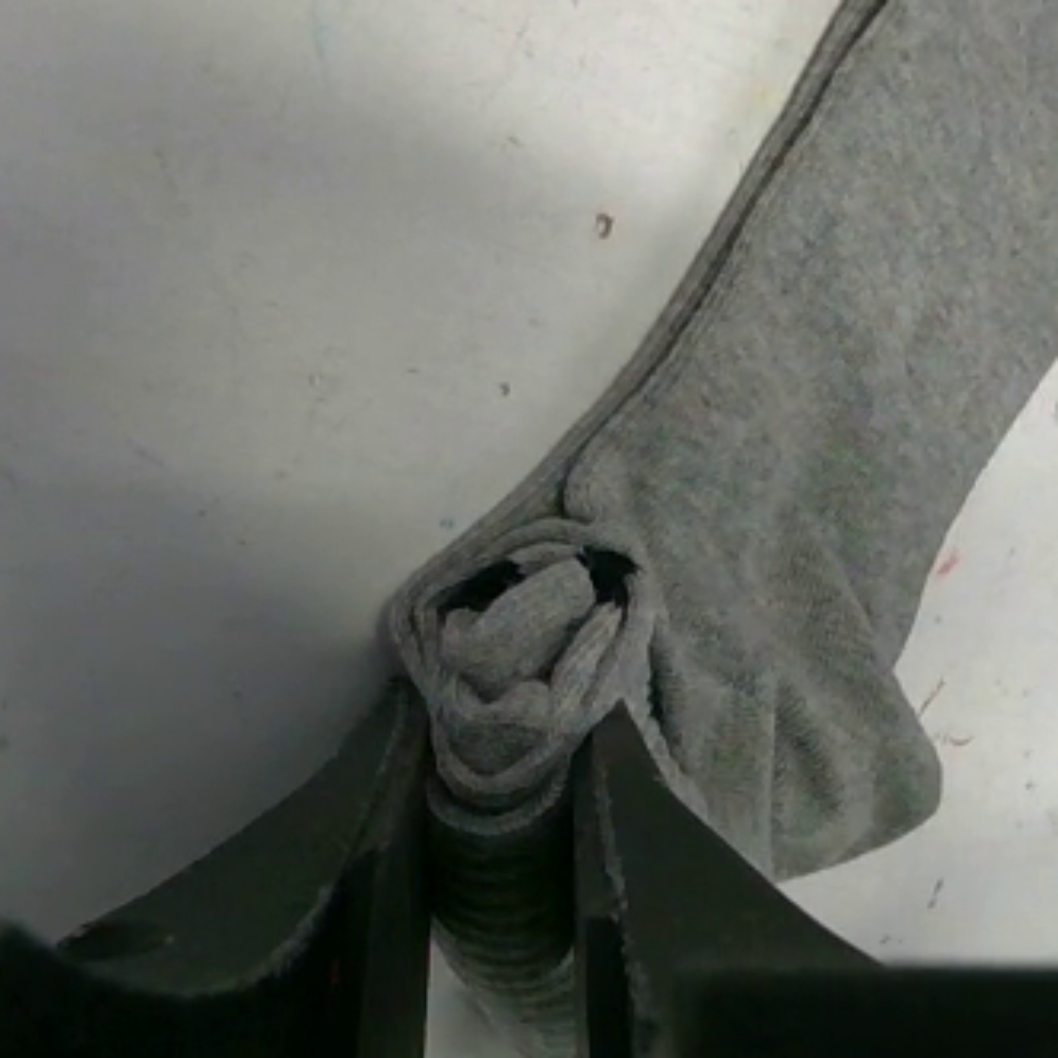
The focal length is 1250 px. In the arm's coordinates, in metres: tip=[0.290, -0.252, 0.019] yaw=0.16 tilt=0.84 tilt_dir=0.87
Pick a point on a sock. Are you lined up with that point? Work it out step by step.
Sock: at (1037, 71)
Going straight down, the gripper lands at: (456, 679)
Gap right in the image ≈ 0.100 m
Gap up in the image ≈ 0.073 m
Image right, in the arm's axes = (cos(yaw), sin(yaw)) = (cos(0.16), sin(0.16)) = (0.987, 0.159)
Image up, in the arm's axes = (-sin(yaw), cos(yaw)) = (-0.159, 0.987)
Move = gap right × image right + gap up × image up = 0.100 × (0.987, 0.159) + 0.073 × (-0.159, 0.987) = (0.087, 0.088) m
New position = tip + move = (0.290, -0.252) + (0.087, 0.088) = (0.377, -0.164) m
Distance to move = √(0.087² + 0.088²) = 0.124 m
Lined up (within 0.02 m)? 0.124 ≥ 0.02, so no
